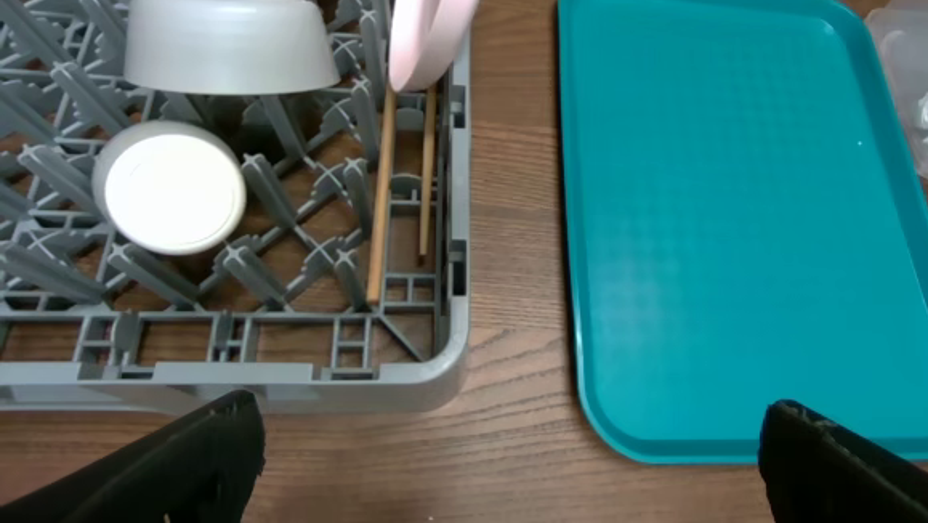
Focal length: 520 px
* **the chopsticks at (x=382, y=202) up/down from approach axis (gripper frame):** 5.4 cm down.
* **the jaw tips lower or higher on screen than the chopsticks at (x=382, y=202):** Lower.
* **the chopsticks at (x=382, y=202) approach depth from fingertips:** 23.3 cm.
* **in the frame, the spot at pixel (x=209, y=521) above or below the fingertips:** Below.
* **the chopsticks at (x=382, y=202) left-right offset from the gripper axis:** 8.3 cm to the left.
